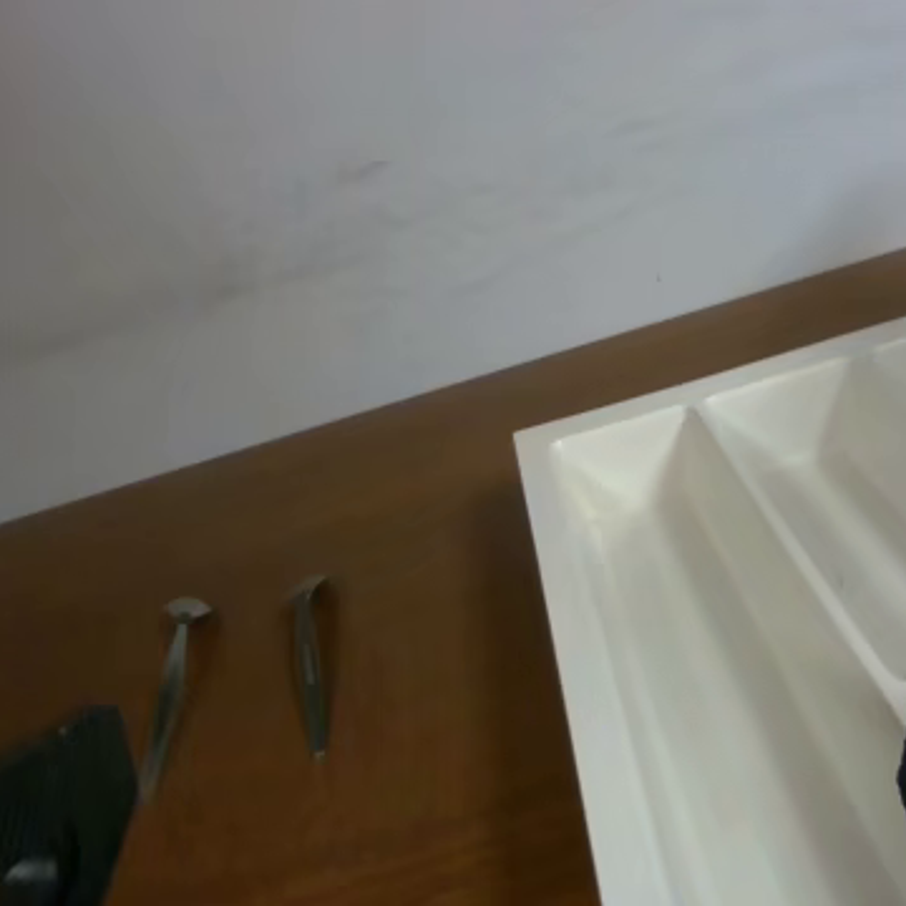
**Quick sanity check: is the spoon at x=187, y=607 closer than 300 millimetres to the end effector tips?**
No.

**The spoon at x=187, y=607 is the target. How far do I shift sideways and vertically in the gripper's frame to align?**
187 millimetres to the left, then 203 millimetres down.

